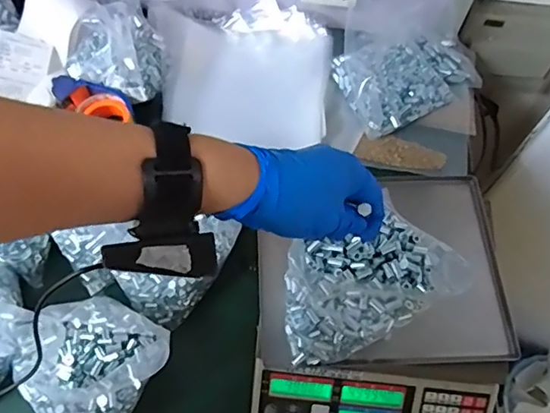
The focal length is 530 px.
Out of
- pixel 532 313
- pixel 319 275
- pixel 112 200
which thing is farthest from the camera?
pixel 532 313

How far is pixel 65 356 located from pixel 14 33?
516 mm

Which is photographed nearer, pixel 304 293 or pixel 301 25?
pixel 304 293

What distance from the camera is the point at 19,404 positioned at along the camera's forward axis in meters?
0.641

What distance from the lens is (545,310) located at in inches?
40.34

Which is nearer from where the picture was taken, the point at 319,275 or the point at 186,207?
the point at 186,207

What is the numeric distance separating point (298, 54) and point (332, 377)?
1.690 ft

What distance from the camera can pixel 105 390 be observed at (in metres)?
0.570

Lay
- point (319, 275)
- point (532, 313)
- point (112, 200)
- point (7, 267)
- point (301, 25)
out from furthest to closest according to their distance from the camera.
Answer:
1. point (532, 313)
2. point (301, 25)
3. point (7, 267)
4. point (319, 275)
5. point (112, 200)

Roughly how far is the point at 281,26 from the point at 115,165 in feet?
2.120

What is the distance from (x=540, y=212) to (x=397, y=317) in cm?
65.4

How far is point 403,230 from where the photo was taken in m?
0.547

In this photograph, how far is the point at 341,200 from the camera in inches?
15.29

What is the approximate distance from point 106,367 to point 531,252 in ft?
2.757

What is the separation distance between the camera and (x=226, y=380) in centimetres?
66.4

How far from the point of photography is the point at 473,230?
2.120 ft

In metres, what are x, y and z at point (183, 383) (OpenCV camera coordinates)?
(-0.116, 0.224, 0.672)

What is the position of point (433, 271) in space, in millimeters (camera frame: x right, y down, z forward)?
(160, 65, 536)

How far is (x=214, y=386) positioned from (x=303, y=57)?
1.709 ft

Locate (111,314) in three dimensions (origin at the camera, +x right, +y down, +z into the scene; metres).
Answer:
(-0.190, 0.126, 0.617)

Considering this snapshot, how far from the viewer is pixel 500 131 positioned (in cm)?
122.8

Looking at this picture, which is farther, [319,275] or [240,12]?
[240,12]

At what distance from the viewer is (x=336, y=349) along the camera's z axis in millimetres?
544
